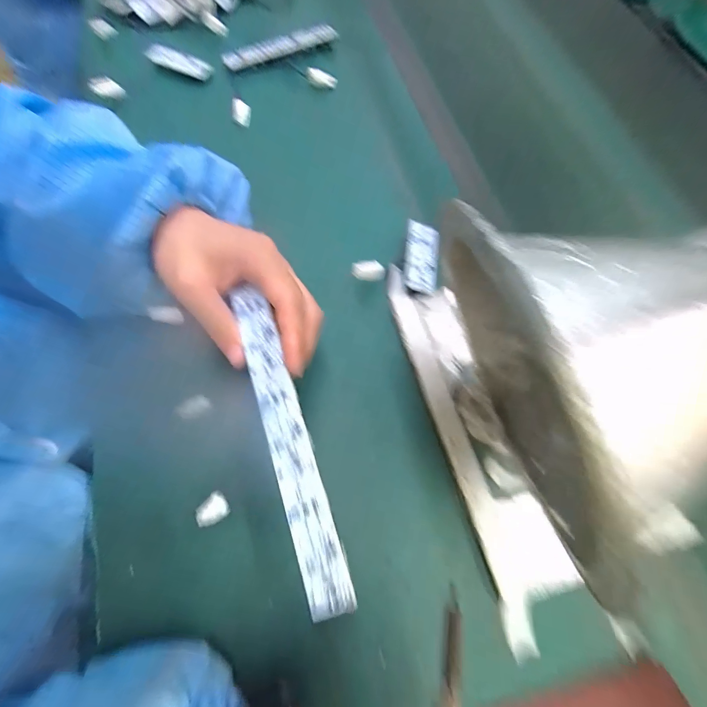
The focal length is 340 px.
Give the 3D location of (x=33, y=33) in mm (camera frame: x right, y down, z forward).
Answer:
(-699, -698, 743)

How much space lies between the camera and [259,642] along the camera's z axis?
0.667 ft

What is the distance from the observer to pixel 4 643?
8.60 inches

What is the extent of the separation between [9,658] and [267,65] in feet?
1.854

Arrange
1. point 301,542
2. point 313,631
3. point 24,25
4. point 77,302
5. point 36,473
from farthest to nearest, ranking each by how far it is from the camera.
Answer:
point 24,25 > point 77,302 > point 36,473 > point 313,631 > point 301,542

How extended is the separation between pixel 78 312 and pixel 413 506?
11.90 inches

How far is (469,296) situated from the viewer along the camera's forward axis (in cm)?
21.2

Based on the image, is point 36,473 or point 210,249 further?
point 36,473

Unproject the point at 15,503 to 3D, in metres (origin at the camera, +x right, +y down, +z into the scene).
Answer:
(-0.226, 0.101, 0.228)

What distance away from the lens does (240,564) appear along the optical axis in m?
0.225

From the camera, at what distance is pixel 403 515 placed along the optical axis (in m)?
0.236

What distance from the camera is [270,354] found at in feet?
0.697

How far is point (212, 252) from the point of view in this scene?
0.209 metres

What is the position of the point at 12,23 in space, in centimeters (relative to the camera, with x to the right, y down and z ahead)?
(-75.0, -72.4, 74.7)

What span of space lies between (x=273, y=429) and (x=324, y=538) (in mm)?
65

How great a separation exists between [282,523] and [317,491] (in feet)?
0.234

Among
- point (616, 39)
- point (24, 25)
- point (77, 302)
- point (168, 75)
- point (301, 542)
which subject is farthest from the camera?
point (24, 25)

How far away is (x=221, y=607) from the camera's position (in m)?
0.211

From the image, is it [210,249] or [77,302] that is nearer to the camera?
[210,249]

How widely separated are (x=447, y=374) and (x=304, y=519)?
147 mm

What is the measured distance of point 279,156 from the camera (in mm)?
540

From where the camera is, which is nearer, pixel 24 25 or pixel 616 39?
pixel 616 39

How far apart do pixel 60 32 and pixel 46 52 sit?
0.072 metres
